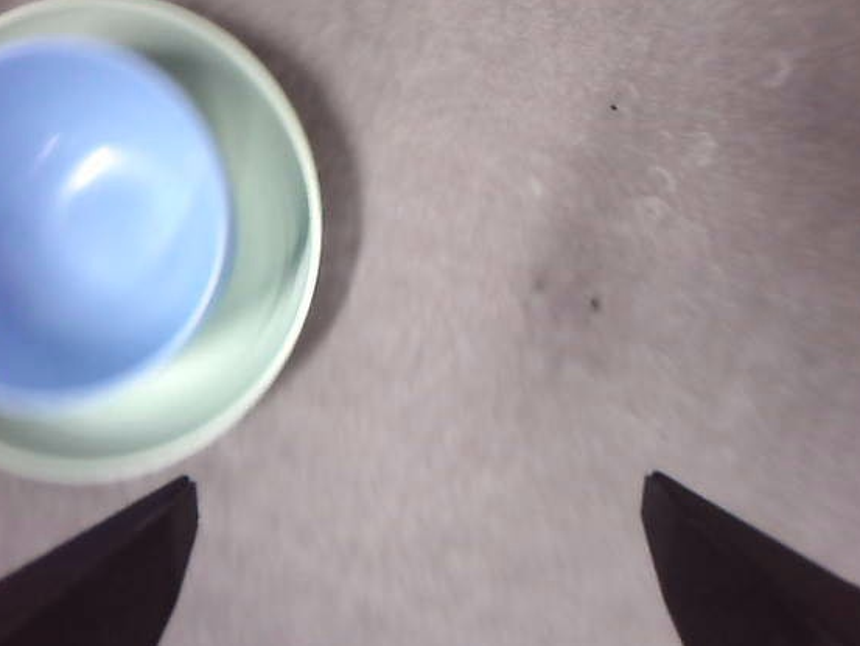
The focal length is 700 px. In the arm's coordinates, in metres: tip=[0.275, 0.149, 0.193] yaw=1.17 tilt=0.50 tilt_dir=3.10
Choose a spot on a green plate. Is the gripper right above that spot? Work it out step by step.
Green plate: at (174, 410)
Spot straight below the gripper: (496, 440)
Gap right in the picture ≈ -0.135 m
Gap up in the picture ≈ 0.011 m
Picture right, in the arm's axes = (cos(yaw), sin(yaw)) = (cos(1.17), sin(1.17)) = (0.390, 0.921)
Picture up, in the arm's axes = (-sin(yaw), cos(yaw)) = (-0.921, 0.390)
Move = gap right × picture right + gap up × picture up = -0.135 × (0.390, 0.921) + 0.011 × (-0.921, 0.390) = (-0.063, -0.120) m
Target = tip + move = (0.275, 0.149) + (-0.063, -0.120) = (0.212, 0.029) m
Distance to move = √((-0.063)² + (-0.120)²) = 0.136 m
Lined up (within 0.02 m)? 0.136 ≥ 0.02, so no
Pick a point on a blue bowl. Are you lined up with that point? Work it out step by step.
Blue bowl: at (70, 206)
Spot straight below the gripper: (496, 440)
Gap right in the picture ≈ -0.182 m
Gap up in the picture ≈ 0.099 m
Picture right, in the arm's axes = (cos(yaw), sin(yaw)) = (cos(1.17), sin(1.17)) = (0.390, 0.921)
Picture up, in the arm's axes = (-sin(yaw), cos(yaw)) = (-0.921, 0.390)
Move = gap right × picture right + gap up × picture up = -0.182 × (0.390, 0.921) + 0.099 × (-0.921, 0.390) = (-0.162, -0.129) m
Target = tip + move = (0.275, 0.149) + (-0.162, -0.129) = (0.113, 0.020) m
Distance to move = √((-0.162)² + (-0.129)²) = 0.207 m
Lined up (within 0.02 m)? 0.207 ≥ 0.02, so no
